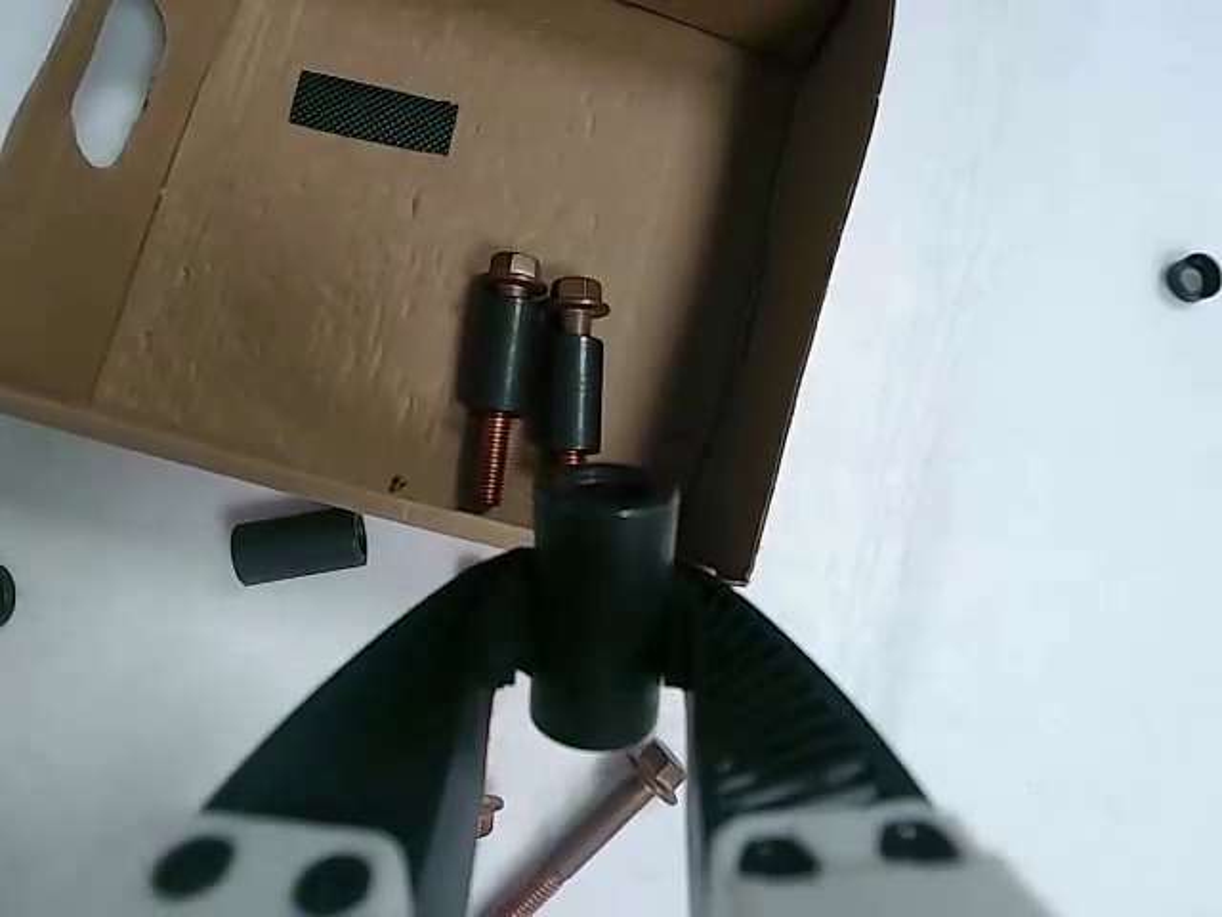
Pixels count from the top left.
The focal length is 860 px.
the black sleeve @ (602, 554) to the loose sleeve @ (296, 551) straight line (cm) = 14
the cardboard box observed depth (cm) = 26
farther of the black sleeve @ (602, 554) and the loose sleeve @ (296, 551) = loose sleeve
